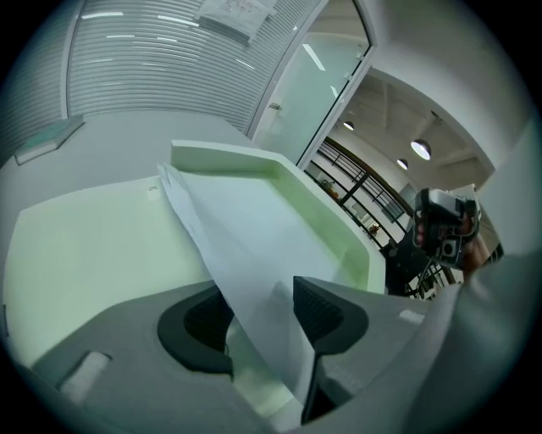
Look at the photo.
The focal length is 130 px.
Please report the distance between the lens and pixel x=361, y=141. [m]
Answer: ~4.188 meters
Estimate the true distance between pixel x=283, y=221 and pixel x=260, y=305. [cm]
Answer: ~13.2 centimeters
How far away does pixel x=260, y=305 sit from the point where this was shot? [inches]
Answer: ~4.3 inches
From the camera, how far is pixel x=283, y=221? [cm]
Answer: ~21.1 centimeters
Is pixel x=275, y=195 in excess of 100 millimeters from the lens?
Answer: Yep
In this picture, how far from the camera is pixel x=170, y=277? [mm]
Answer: ~98 millimeters
